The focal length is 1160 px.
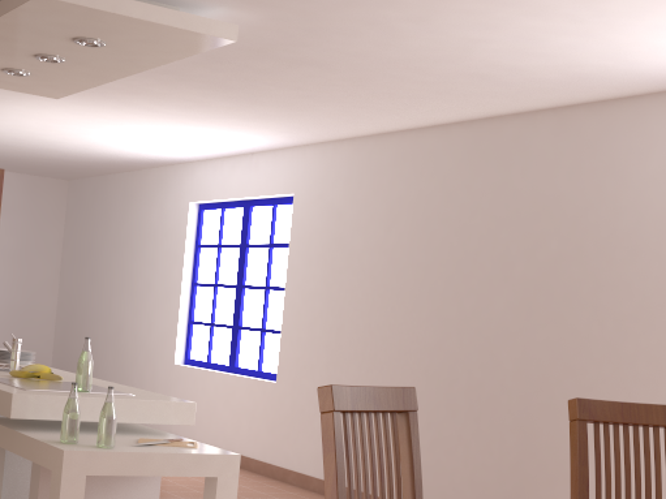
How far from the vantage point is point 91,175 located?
11.9 m

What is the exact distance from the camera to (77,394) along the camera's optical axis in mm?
4716

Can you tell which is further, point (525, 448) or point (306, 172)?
point (306, 172)

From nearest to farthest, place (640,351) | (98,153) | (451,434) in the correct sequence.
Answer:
(640,351), (451,434), (98,153)

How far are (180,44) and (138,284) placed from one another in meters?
5.96

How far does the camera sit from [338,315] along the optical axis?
809cm

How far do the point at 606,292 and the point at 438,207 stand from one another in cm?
151

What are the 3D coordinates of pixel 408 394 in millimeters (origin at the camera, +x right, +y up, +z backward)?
(172, -331, -2642)

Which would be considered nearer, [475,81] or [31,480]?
[31,480]

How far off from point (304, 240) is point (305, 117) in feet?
4.23

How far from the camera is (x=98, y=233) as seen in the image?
11816 mm

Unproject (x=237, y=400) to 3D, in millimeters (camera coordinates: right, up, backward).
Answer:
(-755, -1201, -9101)

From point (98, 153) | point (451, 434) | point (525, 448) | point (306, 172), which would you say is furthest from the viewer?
point (98, 153)

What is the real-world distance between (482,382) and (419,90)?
173 centimetres

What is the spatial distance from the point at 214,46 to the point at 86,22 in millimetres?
576

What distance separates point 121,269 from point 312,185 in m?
3.35

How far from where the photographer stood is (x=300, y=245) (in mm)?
8598

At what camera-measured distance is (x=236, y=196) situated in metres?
9.48

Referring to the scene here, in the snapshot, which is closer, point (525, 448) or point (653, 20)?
point (653, 20)

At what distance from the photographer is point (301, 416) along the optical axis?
328 inches

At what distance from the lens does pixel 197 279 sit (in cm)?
1015

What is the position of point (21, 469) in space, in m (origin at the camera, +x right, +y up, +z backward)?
(-1.29, -0.91, -4.67)

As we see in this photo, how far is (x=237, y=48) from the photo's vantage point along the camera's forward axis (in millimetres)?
5760
